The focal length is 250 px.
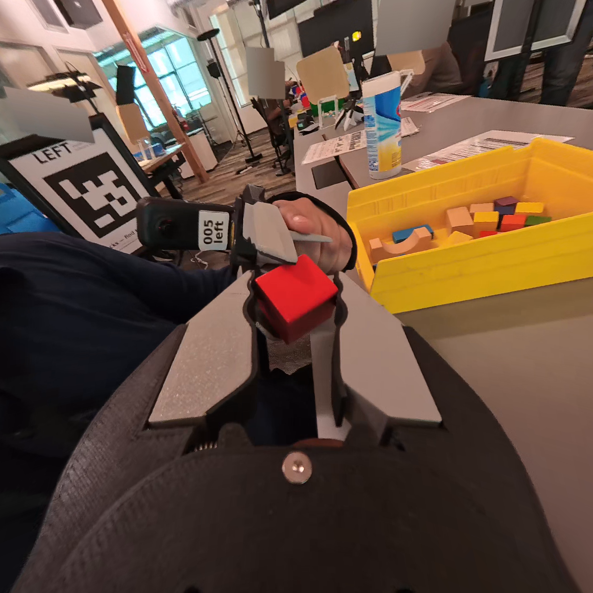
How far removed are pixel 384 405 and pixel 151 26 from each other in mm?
6779

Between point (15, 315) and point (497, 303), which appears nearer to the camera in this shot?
point (15, 315)

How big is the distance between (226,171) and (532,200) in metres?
5.42

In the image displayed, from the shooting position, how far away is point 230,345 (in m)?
0.08

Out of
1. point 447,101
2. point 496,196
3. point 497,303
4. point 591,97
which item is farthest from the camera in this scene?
point 591,97

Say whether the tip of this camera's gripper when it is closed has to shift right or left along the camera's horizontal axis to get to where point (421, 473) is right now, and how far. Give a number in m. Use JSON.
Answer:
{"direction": "right", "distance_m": 0.025}

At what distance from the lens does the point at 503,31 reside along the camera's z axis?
883 millimetres

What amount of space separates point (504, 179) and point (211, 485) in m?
0.54

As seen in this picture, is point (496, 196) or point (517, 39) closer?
point (496, 196)

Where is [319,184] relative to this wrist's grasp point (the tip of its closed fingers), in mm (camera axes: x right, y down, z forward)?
(73, -344, 643)

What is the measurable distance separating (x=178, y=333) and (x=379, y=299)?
0.27 m

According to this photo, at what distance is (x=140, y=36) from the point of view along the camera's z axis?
4421 mm

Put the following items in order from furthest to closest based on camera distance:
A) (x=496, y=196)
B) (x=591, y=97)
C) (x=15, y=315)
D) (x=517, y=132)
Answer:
(x=591, y=97), (x=517, y=132), (x=496, y=196), (x=15, y=315)

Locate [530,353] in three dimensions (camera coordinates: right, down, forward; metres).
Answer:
(0.238, 0.058, 0.253)

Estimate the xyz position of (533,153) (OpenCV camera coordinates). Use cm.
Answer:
(35.5, -21.4, 37.2)

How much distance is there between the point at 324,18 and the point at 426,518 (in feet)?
23.52

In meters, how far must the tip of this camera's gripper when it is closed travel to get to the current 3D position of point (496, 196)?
0.45

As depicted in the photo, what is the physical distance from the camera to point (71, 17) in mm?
3984

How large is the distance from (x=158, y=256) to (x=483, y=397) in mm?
2533

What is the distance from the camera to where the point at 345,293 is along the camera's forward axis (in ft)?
0.37

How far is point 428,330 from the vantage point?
305mm

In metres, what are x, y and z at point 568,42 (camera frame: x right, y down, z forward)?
(0.914, -0.854, 0.836)

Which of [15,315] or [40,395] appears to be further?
[15,315]

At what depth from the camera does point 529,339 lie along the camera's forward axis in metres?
0.26

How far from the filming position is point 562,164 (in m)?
0.33

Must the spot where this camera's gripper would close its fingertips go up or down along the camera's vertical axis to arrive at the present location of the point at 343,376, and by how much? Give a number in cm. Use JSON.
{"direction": "down", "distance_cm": 3.8}

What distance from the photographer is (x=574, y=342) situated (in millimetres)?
249
